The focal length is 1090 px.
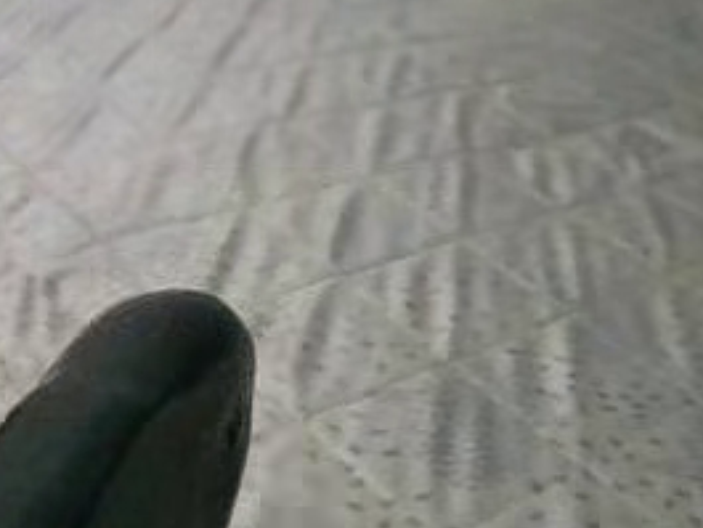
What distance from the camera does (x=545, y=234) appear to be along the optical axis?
0.712 meters

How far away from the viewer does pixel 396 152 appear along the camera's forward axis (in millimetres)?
788

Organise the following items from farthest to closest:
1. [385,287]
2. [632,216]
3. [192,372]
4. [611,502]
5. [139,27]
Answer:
[139,27] → [632,216] → [385,287] → [611,502] → [192,372]

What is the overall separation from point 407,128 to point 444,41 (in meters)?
0.193

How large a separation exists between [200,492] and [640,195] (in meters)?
0.722

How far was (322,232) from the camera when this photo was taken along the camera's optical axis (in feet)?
2.259

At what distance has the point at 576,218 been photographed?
733mm

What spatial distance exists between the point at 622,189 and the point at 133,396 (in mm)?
733

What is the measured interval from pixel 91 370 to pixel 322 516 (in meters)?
0.417

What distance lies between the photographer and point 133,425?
0.078 m

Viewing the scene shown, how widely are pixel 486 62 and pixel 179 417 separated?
90.0cm

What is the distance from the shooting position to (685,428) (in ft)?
1.826

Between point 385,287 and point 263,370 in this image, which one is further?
point 385,287

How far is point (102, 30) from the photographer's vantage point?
0.917 metres

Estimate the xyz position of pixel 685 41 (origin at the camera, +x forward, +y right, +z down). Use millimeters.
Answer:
(1055, 338, -226)

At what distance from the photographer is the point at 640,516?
499mm

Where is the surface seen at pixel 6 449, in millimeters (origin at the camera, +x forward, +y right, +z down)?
(75, -22, 12)

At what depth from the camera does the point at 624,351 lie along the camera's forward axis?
61.0 centimetres

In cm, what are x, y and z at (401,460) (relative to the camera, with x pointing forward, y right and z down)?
(52.2, 2.6, 9.6)

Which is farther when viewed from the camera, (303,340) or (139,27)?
(139,27)

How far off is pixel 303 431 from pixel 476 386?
3.89 inches

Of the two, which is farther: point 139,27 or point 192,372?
point 139,27

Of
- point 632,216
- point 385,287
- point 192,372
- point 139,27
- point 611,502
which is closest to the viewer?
point 192,372
